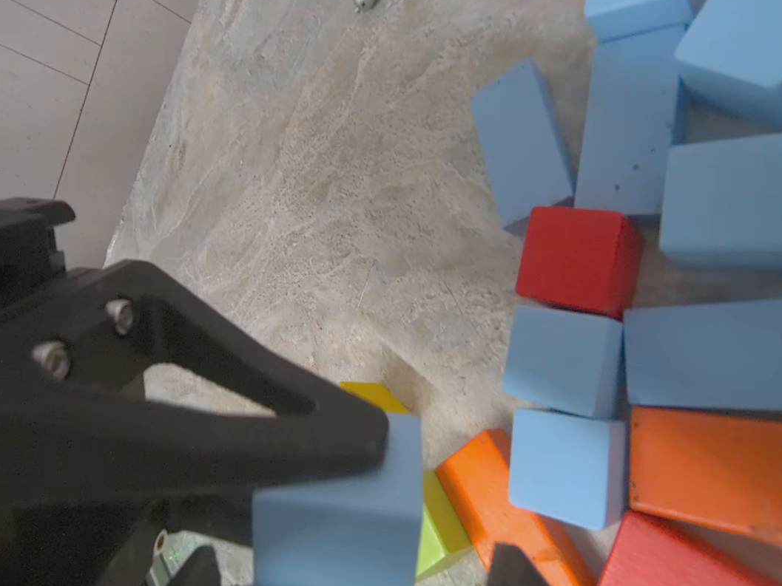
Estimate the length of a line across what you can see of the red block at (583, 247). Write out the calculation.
Real span ≈ 3.2 cm
Opposite edges: (571, 309), (591, 209)
Apparent span = sqrt((591 - 571)^2 + (309 - 209)^2) = 102 px
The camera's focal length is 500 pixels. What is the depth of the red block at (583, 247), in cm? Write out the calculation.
Distance from the camera = focal length * real span / apparent span = 500 * 3.2 / 102 = 15.7 cm
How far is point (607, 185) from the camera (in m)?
0.178
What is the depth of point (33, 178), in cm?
52.2
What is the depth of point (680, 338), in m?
0.155
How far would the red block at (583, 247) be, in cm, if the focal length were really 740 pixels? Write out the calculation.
Distance from the camera = focal length * real span / apparent span = 740 * 3.2 / 102 = 23.2 cm
